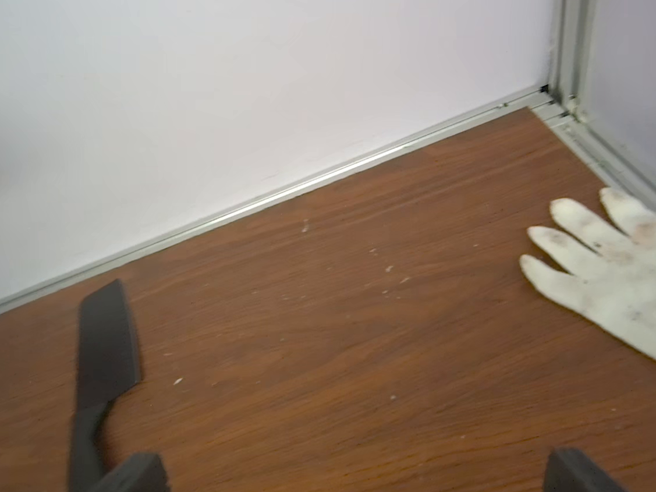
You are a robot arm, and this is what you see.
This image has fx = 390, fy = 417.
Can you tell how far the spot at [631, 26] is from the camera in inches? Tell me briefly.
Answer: Approximately 15.7 inches.
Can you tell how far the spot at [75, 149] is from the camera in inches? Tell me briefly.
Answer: Approximately 17.5 inches.
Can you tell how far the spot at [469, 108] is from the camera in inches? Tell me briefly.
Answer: Approximately 19.5 inches.
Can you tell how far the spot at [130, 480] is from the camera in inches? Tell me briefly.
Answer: Approximately 3.5 inches.
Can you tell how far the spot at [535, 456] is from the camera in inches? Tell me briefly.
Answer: Approximately 10.2 inches.
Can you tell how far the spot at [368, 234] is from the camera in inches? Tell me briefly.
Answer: Approximately 17.3 inches.
